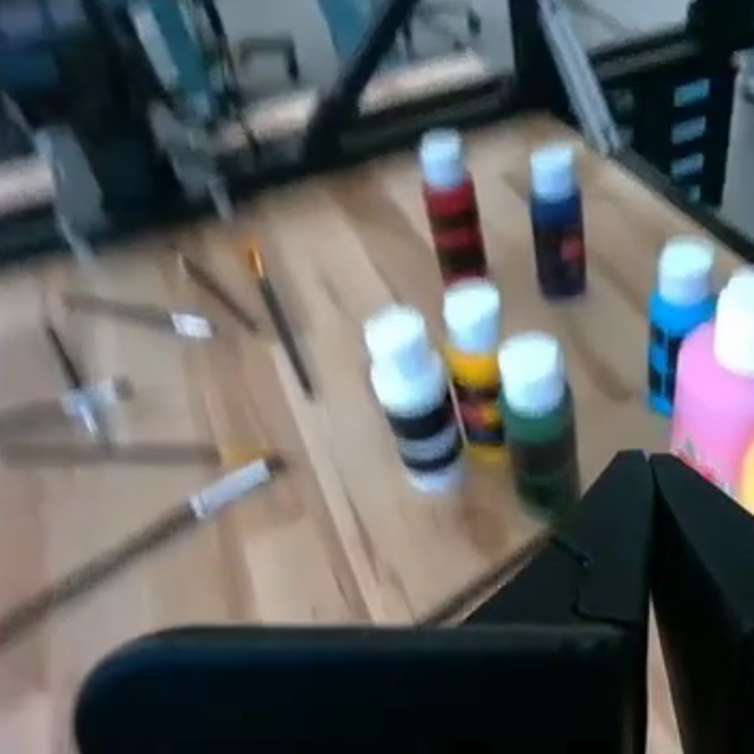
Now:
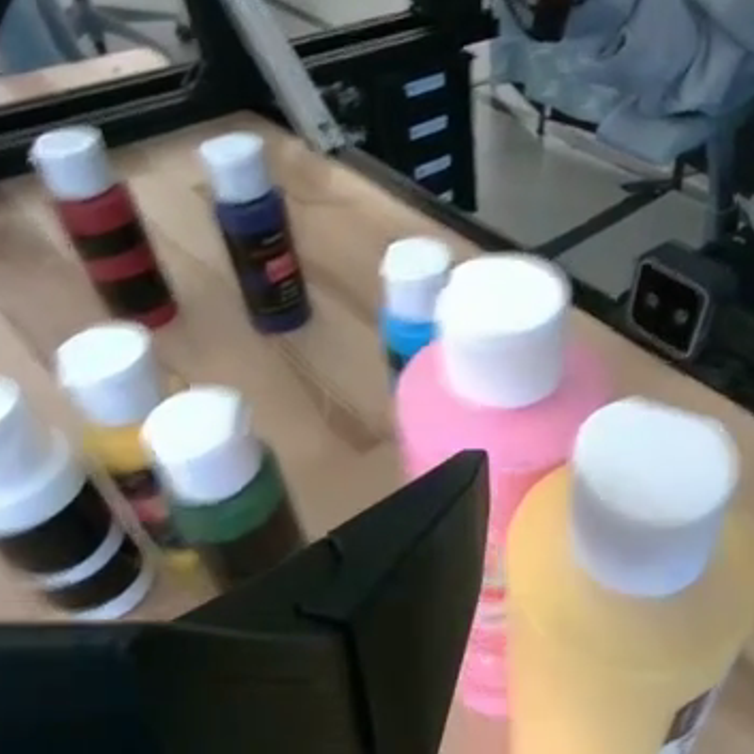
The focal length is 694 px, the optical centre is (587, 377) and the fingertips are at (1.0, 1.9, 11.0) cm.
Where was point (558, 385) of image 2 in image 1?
out of view
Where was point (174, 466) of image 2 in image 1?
[513, 386]
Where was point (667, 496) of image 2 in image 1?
out of view
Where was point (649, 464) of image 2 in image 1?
out of view
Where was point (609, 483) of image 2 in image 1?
out of view
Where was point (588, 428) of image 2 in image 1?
out of view
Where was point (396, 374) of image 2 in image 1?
[661, 344]
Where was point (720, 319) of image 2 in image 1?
out of view
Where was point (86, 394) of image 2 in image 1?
[453, 327]
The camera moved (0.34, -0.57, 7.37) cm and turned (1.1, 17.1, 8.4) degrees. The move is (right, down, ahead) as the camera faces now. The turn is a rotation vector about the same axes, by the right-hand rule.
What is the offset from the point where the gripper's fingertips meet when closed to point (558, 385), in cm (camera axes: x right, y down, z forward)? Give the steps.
In image 1: out of view, so can't triangulate
Depth: about 15.5 cm
Right of the camera = (x - centre x) * depth / focal length = (558 - 587) * 15.5 / 694 = -0.6 cm
Down from the camera = (y - centre y) * depth / focal length = (385 - 377) * 15.5 / 694 = 0.2 cm
From the fingertips = (right, down, depth) - fingertips = (-0.6, 0.2, 15.5) - (1.0, 1.9, 11.0) = (-1.6, -1.7, 4.5) cm
Between the fingers? no
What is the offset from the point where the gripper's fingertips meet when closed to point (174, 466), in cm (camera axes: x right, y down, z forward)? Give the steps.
In image 1: (513, 386)
Lens distortion: small
Without the rotation = (513, 386) rotated by (-1.1, -17.1, -8.4) degrees = (294, 428)
Disparity in x = 294 - 174 = 120 px
Pixels from centre = 294 - 587 = -293 px
Depth = (focal length * move right - pixels from centre * move ahead) / disparity = (694 * 0.34 - (-293) * 7.37) / 120 = (235.96 - (-2159.41)) / 120 = 2395.37 / 120 = 20.0 cm
Right of the camera: about -12.1 cm
Down from the camera: about 2.6 cm
From the fingertips = (right, down, depth) - fingertips = (-12.1, 2.6, 20.0) - (1.0, 1.9, 11.0) = (-13.1, 0.7, 9.0) cm
Between the fingers? no
